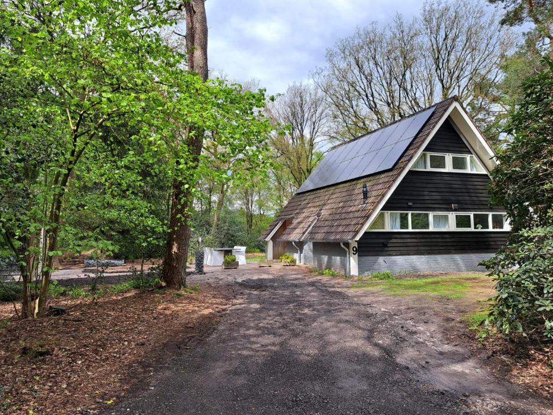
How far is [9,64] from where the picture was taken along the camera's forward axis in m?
6.06

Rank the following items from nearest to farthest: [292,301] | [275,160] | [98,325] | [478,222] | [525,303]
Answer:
1. [525,303]
2. [98,325]
3. [292,301]
4. [478,222]
5. [275,160]

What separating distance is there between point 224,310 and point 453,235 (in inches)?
470

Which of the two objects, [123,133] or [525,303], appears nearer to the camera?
[525,303]

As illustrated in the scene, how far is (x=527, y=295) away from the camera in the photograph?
490cm

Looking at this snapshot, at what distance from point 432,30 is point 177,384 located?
95.3ft

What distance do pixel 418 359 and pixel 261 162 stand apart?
15.5ft

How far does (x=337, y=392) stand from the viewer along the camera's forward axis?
4.25 metres

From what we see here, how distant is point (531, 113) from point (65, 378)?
791cm

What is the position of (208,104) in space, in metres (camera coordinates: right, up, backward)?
(-1.22, 1.85, -6.33)

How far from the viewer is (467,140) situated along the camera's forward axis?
16.5 meters

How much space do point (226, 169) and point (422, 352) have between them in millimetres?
5249

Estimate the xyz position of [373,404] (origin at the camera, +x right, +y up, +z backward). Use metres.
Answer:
(1.06, -2.15, -3.95)

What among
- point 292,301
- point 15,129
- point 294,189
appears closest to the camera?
point 15,129

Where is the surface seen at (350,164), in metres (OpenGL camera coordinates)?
(3.93, 2.29, -18.83)

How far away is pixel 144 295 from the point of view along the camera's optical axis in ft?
31.9

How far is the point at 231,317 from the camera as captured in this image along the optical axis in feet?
26.5

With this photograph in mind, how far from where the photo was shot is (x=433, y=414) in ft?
12.2

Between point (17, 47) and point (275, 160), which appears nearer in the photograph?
point (17, 47)

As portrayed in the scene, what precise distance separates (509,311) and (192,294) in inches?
316

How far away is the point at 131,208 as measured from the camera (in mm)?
8709

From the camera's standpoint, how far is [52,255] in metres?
5.94
